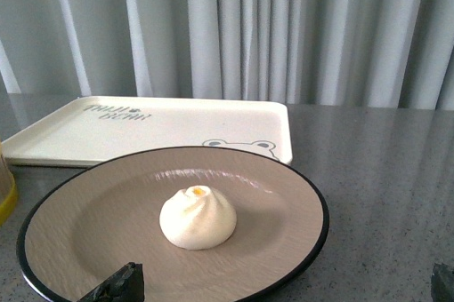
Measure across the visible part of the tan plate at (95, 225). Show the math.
Actual size: about 20.7 cm
Opposite edges: (18, 249), (328, 221)
Apparent size = sqrt((328 - 18)^2 + (249 - 221)^2) = 311 px
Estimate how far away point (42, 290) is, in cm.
19.5
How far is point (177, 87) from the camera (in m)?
0.715
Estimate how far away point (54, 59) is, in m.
0.721
